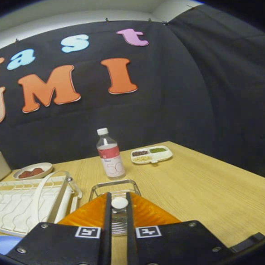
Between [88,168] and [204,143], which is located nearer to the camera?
[88,168]

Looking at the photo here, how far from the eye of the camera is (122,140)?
72.8 cm

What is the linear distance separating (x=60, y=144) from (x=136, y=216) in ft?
2.22

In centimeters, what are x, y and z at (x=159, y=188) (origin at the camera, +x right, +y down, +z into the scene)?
(7.1, 15.8, 34.4)

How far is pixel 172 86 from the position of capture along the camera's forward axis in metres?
0.75

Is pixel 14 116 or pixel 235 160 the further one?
pixel 235 160

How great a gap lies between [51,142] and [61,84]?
13.13 inches

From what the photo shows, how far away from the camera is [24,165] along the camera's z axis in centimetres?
63.0

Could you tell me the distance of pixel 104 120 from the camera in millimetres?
696

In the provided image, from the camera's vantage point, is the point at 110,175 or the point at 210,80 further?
the point at 210,80

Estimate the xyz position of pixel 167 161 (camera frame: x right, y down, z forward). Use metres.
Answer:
(0.127, 0.117, 0.518)

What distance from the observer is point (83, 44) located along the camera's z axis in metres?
0.62

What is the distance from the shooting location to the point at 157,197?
30.2cm

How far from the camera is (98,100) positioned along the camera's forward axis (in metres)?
0.68

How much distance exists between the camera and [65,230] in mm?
60

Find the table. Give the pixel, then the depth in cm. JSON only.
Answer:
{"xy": [206, 192], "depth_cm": 28.4}

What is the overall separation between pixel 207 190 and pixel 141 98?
0.57 meters

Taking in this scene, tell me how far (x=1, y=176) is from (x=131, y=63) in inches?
35.45
